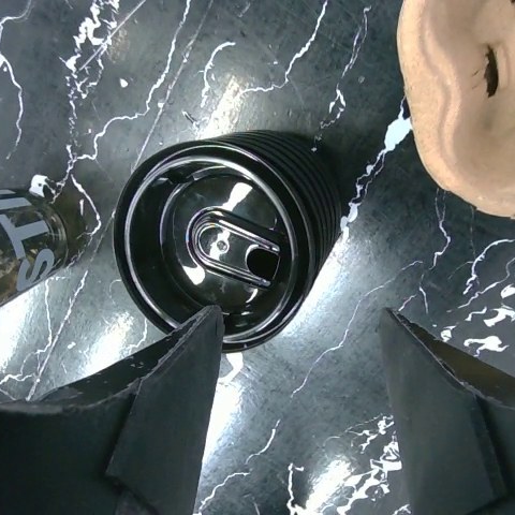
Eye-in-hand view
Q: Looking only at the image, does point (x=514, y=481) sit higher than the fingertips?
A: No.
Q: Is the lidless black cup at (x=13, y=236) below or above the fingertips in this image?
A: Above.
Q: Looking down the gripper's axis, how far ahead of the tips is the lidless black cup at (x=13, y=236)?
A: 8.5 centimetres.
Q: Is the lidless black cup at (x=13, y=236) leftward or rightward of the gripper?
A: Left.
